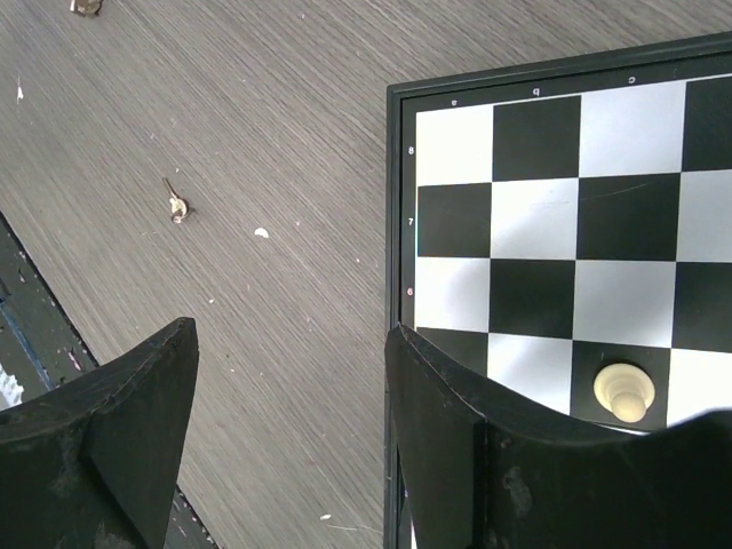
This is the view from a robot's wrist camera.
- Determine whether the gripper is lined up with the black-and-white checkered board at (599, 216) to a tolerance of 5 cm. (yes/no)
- No.
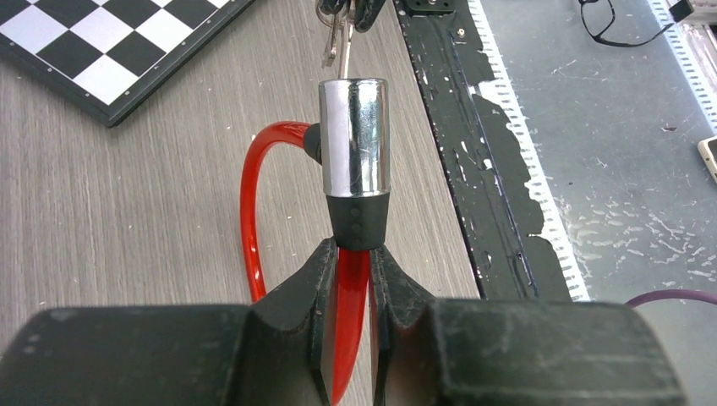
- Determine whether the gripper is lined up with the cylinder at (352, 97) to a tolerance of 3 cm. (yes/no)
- No.
